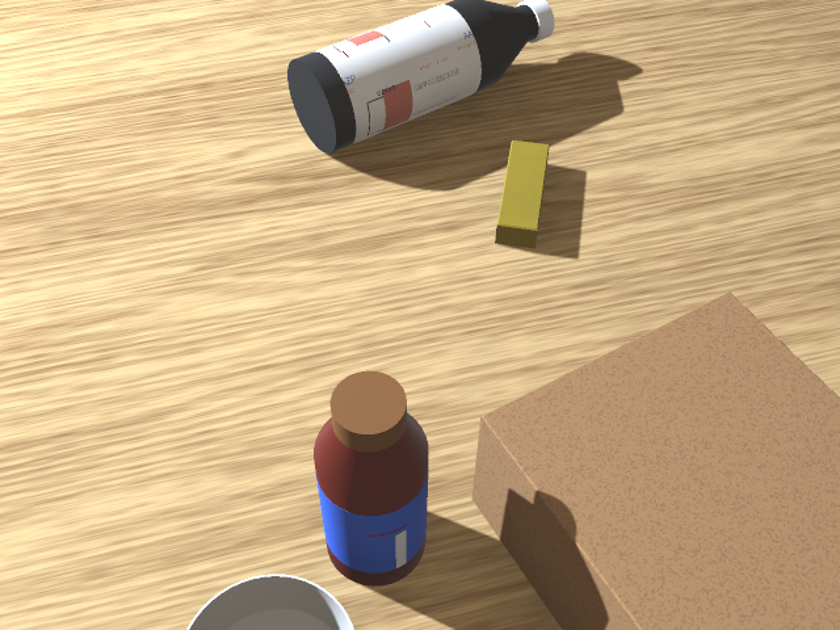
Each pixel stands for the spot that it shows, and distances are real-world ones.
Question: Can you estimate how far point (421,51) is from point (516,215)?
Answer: 131 millimeters.

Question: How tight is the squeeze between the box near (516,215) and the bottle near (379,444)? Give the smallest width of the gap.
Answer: 186 millimeters.

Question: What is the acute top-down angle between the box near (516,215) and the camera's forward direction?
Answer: 9 deg.

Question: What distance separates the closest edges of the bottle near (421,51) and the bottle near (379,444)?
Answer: 242 millimeters.

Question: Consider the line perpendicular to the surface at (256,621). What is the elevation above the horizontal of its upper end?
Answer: 89 deg.

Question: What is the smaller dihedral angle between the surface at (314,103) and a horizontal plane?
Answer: 90 deg.

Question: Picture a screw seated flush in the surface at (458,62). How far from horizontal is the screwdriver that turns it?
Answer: 27 deg.

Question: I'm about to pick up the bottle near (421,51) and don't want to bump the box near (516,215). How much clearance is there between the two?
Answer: 53 millimeters.

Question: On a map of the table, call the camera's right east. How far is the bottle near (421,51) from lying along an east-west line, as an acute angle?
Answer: 33 deg.

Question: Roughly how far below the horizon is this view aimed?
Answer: 51 deg.

